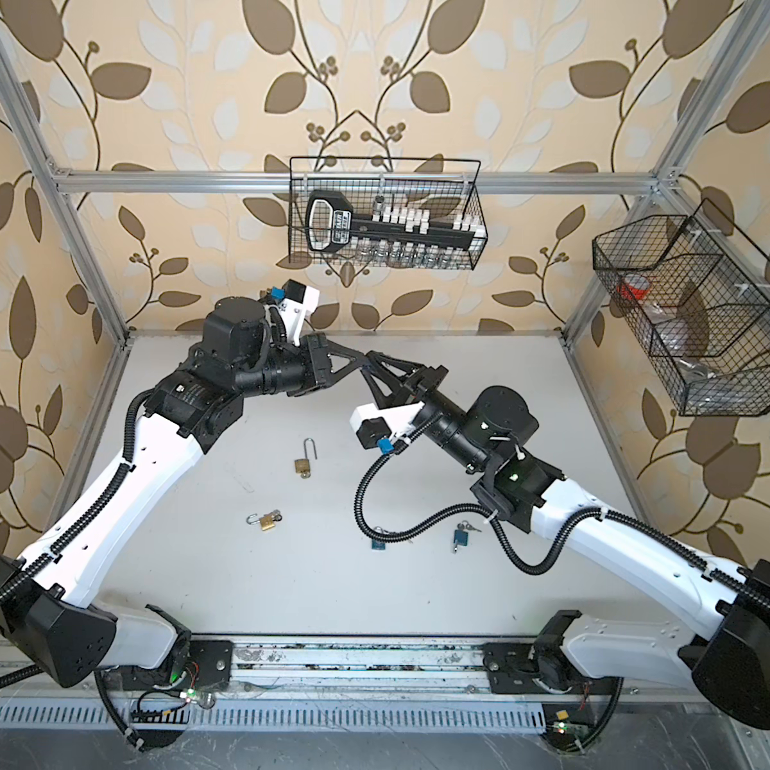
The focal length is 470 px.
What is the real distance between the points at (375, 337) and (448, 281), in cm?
24.1
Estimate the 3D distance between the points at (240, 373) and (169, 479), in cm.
14.5
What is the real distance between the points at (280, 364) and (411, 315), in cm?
73.2
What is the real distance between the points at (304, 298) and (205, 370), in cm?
16.8
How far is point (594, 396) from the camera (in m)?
1.164
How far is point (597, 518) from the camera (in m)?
0.499
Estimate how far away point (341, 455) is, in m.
1.008
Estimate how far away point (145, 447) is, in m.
0.465
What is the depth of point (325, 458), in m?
0.997
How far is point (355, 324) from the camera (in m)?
1.246
